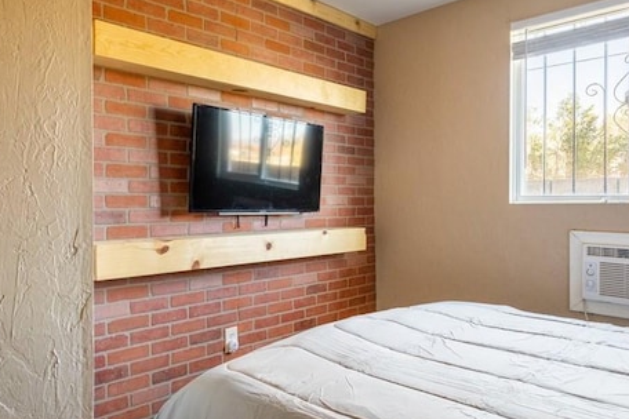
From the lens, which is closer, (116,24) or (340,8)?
(116,24)

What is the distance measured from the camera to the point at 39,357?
3.88 ft

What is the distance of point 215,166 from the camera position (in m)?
2.34

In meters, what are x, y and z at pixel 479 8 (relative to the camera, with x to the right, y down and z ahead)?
(1.01, -1.24, 2.98)

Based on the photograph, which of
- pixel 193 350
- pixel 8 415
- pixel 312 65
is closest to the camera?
pixel 8 415

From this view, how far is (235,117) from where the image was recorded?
242 cm

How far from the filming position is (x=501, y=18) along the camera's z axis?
2898 mm

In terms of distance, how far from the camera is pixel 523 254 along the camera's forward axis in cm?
283

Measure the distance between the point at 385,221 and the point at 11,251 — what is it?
2.66 meters

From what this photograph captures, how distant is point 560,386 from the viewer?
1.28 m

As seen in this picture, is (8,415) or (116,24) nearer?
(8,415)

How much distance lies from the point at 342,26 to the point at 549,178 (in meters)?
1.63

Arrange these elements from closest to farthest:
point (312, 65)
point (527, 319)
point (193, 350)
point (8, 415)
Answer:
1. point (8, 415)
2. point (527, 319)
3. point (193, 350)
4. point (312, 65)

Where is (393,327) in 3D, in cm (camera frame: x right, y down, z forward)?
(30, 45, 183)

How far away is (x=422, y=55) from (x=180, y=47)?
5.71 ft

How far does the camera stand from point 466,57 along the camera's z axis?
3038 mm

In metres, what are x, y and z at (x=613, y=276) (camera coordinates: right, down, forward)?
(1.52, 0.34, 2.51)

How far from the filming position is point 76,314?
1.25 m

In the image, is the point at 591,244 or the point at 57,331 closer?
the point at 57,331

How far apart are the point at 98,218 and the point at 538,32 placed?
2.60 meters

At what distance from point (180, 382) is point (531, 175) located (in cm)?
229

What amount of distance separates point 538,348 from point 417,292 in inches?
66.5

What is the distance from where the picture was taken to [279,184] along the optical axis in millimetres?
2696
